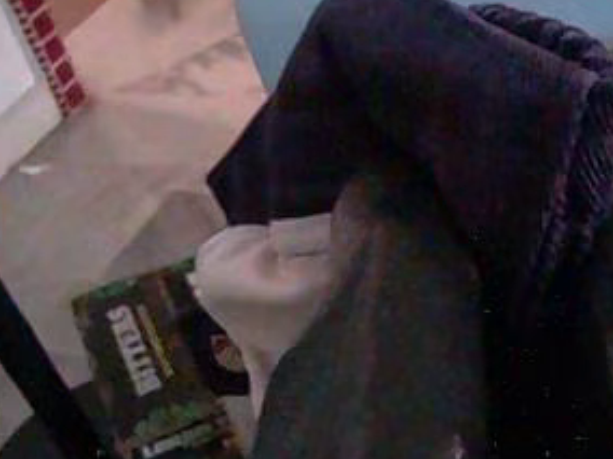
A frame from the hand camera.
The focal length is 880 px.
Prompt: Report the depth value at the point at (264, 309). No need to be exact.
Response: Close to 12 cm.

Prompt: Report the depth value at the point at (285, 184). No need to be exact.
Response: Close to 11 cm.

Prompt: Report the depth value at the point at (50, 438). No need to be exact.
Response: Close to 94 cm.

